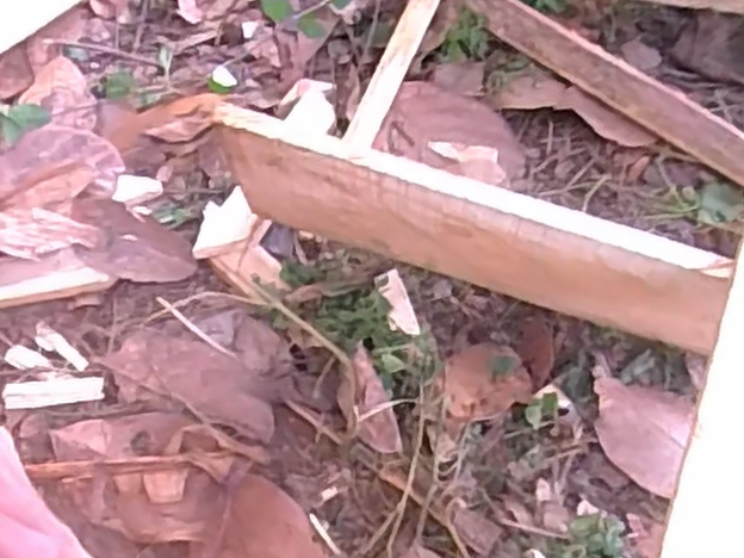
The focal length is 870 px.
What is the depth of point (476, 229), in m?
0.49
